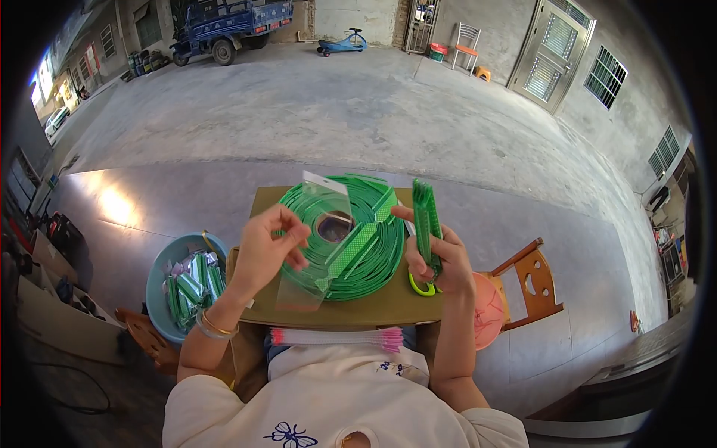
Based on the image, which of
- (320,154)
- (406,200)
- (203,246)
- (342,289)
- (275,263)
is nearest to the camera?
(275,263)

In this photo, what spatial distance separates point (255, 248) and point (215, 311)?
0.101 meters

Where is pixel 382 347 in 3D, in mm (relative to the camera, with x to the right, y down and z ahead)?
(55, 227, 380)

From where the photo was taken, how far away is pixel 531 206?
4.287ft

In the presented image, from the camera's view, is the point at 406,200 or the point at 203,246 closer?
the point at 203,246

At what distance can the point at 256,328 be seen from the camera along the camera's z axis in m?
0.454

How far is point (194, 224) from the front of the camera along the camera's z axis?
106.3cm

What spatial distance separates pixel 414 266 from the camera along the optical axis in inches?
10.27

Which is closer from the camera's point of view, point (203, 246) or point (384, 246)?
point (384, 246)

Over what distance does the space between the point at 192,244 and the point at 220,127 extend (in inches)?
55.75

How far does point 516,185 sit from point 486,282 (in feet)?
4.017

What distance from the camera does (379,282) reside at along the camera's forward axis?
0.424 meters

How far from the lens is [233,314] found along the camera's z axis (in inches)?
9.34

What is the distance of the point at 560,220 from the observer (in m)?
1.237

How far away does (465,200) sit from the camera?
129.7 centimetres

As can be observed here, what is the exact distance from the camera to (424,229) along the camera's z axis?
0.240 metres

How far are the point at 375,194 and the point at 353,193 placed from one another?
5.1cm

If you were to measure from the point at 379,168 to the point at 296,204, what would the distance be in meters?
0.948

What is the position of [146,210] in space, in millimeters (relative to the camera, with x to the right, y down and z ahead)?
(-1461, -106, 1125)

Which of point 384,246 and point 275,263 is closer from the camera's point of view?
point 275,263

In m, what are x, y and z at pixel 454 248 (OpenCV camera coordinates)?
(0.123, 0.029, 0.257)

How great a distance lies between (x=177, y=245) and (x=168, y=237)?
25.50 inches

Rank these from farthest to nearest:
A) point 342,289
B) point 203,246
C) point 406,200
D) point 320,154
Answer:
1. point 320,154
2. point 406,200
3. point 203,246
4. point 342,289
